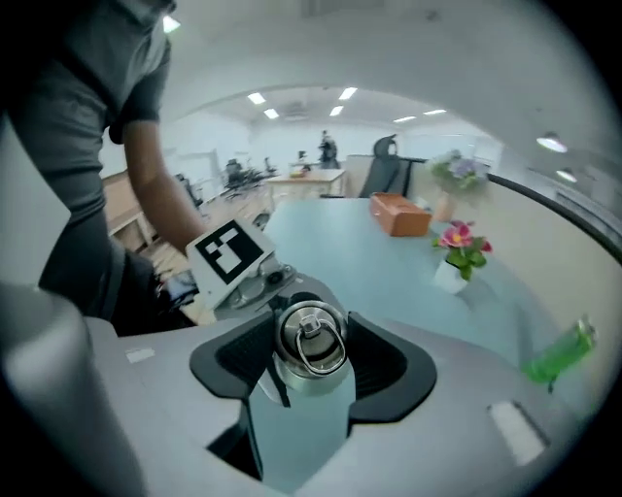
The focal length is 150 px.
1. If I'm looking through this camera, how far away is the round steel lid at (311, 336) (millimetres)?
85 millimetres.
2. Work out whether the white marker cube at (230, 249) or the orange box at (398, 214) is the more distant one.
The orange box.
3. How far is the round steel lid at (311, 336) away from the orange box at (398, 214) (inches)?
17.7 inches.
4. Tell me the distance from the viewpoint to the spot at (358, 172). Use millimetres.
1749 millimetres.
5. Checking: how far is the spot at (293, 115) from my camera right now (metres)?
3.853 metres.
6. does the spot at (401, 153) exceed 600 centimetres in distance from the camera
Nope.
